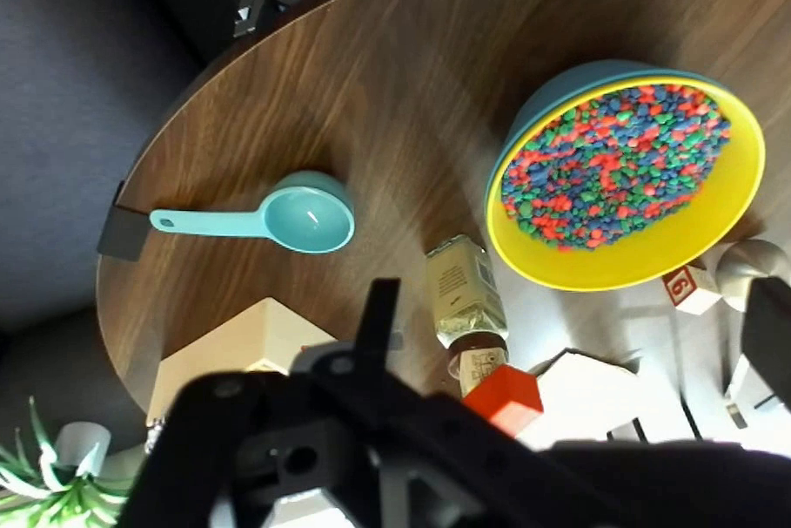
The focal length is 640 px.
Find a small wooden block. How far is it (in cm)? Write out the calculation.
Location: (691, 287)
Edge pixels: (671, 300), (712, 279)
Size in pixels = sqrt((712 - 671)^2 + (300 - 279)^2) = 46 px
True size: about 4.0 cm
Distance from the camera = focal length * true size / size in pixels = 640 * 4.0 / 46 = 55.7 cm
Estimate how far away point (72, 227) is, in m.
1.168
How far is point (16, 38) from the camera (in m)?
0.938
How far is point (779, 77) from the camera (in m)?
0.441
